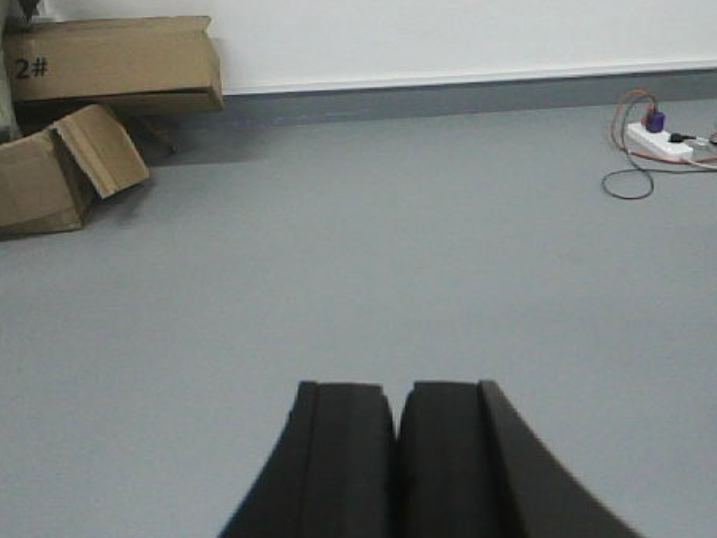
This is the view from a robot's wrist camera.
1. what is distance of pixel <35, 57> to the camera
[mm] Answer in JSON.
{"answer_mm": 2005}
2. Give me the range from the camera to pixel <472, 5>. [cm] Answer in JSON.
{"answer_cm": 223.1}
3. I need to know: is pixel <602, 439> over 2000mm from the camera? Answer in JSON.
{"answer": false}
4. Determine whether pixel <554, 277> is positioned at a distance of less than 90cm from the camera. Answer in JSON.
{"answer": false}
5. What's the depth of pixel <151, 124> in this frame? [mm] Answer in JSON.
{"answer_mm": 2331}
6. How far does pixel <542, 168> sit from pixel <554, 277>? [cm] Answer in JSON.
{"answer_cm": 51.7}
